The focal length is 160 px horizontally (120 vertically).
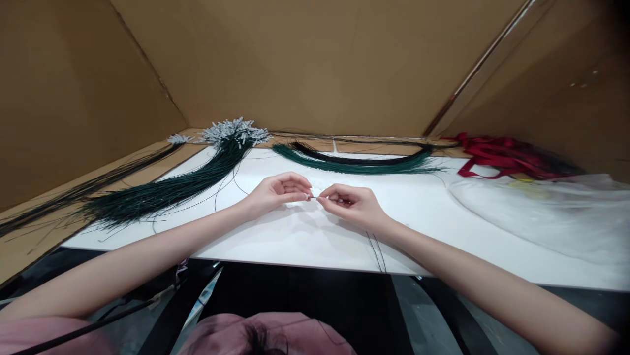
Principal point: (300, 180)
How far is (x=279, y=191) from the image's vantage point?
27.1 cm

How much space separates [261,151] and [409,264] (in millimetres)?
486

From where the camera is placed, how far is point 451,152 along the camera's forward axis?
1.650ft

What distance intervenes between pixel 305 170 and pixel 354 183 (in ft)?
0.429

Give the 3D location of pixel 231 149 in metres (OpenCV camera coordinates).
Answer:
(-0.201, -0.121, 0.449)

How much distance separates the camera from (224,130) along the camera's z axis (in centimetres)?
50.4

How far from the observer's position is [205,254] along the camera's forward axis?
22.8 centimetres

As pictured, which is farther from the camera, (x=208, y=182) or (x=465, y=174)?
(x=465, y=174)

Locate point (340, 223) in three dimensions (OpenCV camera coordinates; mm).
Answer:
(71, 101, 276)

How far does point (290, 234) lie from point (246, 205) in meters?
0.097

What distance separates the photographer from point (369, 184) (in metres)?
0.366

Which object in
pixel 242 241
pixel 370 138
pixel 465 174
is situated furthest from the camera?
pixel 370 138

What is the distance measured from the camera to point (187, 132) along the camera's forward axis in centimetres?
62.1

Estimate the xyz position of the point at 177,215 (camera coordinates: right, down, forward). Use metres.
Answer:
(-0.232, 0.087, 0.290)

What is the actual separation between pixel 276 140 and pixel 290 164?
0.607 ft

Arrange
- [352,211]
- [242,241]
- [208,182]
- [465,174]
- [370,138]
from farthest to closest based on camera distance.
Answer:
[370,138] > [465,174] > [208,182] > [242,241] > [352,211]

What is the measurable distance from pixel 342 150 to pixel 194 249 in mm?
483

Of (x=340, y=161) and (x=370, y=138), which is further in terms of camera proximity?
(x=370, y=138)

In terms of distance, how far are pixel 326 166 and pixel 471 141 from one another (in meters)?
0.544

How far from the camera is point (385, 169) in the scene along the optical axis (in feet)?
1.379

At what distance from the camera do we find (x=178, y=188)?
0.303m

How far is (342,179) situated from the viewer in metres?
0.378
